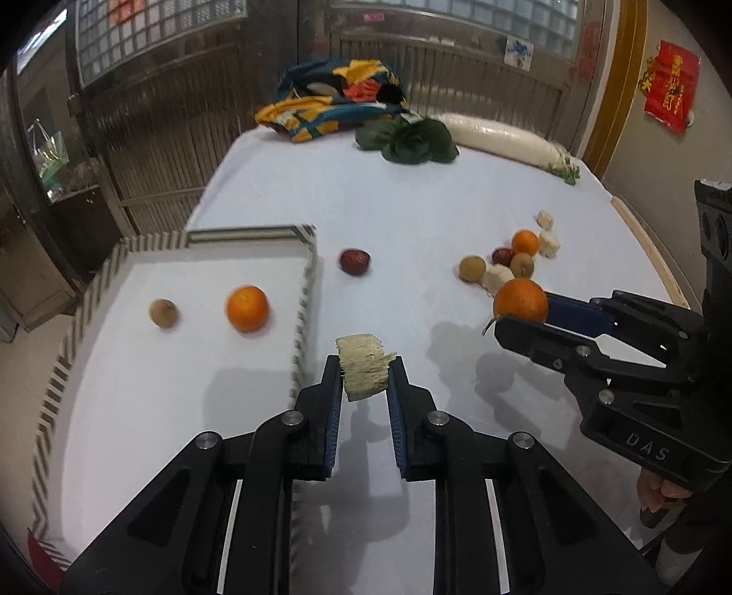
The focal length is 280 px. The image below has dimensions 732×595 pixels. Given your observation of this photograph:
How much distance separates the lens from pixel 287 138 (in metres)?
0.46

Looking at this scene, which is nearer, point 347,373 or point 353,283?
point 347,373

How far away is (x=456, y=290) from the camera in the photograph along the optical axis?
0.788 ft

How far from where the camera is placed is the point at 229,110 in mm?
559

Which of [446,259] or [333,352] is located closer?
[333,352]

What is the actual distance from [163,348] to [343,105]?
483mm

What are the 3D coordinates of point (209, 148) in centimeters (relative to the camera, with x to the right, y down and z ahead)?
(-43.9, -43.5, 64.2)

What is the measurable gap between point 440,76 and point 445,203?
464mm

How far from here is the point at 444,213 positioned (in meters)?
0.31

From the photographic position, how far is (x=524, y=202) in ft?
1.17

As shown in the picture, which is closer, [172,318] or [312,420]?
[312,420]

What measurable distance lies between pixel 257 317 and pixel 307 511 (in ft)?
0.44

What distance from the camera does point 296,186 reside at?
1.112 feet

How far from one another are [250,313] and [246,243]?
0.281 ft

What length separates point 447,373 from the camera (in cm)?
19.1

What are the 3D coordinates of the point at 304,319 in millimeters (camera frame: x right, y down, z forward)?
(-36, 13, 176)

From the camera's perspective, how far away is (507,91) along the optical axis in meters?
0.51
